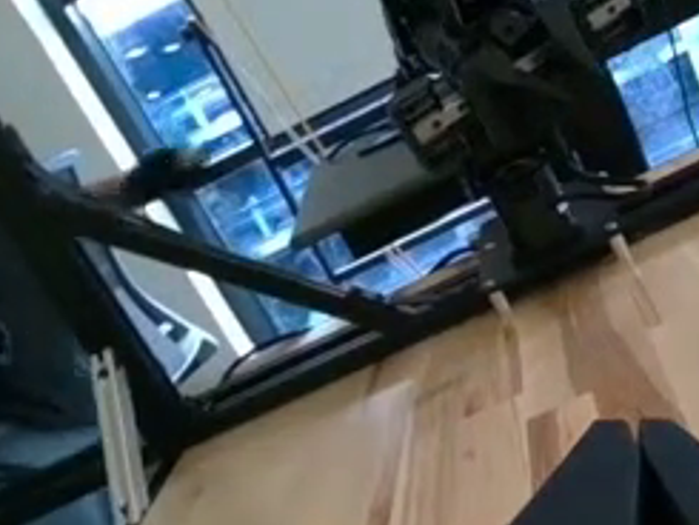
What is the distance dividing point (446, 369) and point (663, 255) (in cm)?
18.6

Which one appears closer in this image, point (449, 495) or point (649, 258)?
point (449, 495)

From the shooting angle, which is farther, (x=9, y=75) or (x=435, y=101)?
(x=9, y=75)

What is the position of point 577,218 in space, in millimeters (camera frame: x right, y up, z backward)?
(193, 38, -765)

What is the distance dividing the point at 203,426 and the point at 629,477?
782mm

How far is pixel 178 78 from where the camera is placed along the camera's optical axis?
383.7 centimetres

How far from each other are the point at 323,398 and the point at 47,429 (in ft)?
1.026

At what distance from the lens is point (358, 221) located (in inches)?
45.29

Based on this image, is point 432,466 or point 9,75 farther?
point 9,75

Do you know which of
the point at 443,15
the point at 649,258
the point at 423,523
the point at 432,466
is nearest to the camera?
the point at 423,523

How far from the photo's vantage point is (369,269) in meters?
1.065

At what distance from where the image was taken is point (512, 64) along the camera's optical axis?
580mm

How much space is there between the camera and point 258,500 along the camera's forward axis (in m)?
0.658

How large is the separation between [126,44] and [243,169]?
0.643 meters

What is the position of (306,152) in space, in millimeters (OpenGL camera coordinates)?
(-144, 424, -3734)

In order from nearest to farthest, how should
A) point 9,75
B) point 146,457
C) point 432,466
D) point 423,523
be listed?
point 423,523, point 432,466, point 146,457, point 9,75

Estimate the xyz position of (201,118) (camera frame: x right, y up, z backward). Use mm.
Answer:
(-553, 562, -3867)

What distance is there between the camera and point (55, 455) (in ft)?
3.092

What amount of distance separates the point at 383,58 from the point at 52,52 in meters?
1.268

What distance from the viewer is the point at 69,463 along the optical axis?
91.3cm

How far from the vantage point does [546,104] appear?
1.841ft

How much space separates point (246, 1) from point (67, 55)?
75.6cm

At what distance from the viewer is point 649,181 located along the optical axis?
31.36 inches
